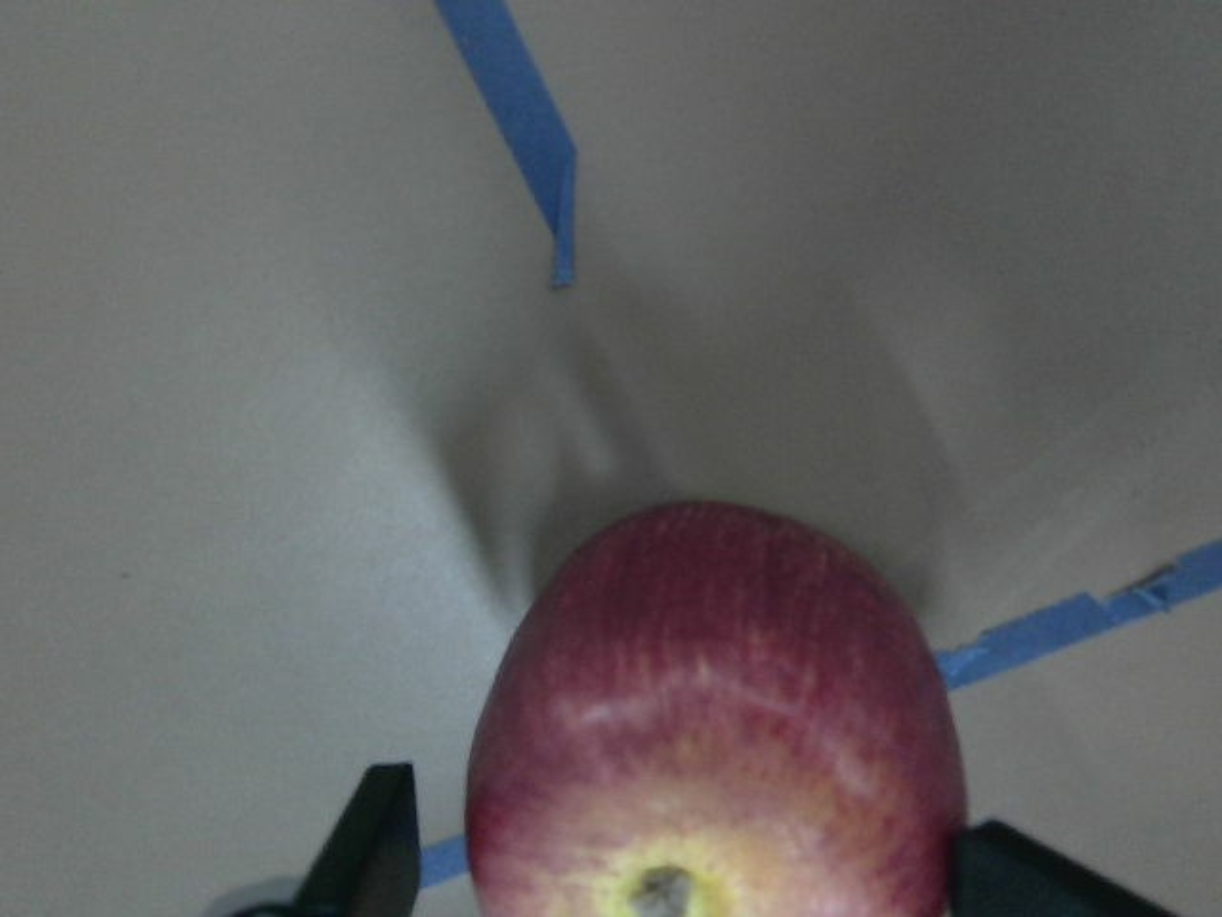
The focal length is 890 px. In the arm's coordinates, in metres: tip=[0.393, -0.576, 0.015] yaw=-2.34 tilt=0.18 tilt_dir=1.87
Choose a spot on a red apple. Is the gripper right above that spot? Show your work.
Red apple: pixel (715, 736)
Spot straight below the gripper: (681, 718)
Offset right in the image ≈ 0.006 m
Offset up in the image ≈ 0.032 m (as if seen from straight overhead; perspective puts the point's pixel below the landing spot)
Image right, in the arm's axes = (cos(yaw), sin(yaw)) = (cos(-2.34), sin(-2.34)) = (-0.696, -0.718)
Image up, in the arm's axes = (-sin(yaw), cos(yaw)) = (0.718, -0.696)
Move = offset right · image right + offset up · image up = 0.006 · (-0.696, -0.718) + 0.032 · (0.718, -0.696) = (0.019, -0.027) m
Target = tip + move = (0.393, -0.576) + (0.019, -0.027) = (0.412, -0.603) m
Length of the move = √(0.019² + (-0.027)²) = 0.033 m
Lined up (within 0.02 m)? 0.033 ≥ 0.02, so no
